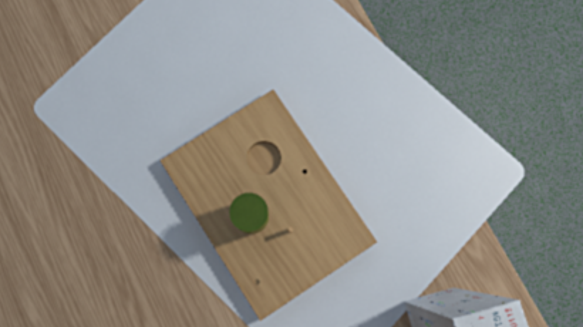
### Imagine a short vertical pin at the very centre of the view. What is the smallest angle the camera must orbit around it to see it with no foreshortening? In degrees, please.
80°

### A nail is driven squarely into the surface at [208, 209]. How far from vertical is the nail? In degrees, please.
0°

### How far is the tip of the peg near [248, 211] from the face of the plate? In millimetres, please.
60 mm

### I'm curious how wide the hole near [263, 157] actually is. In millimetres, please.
36 mm

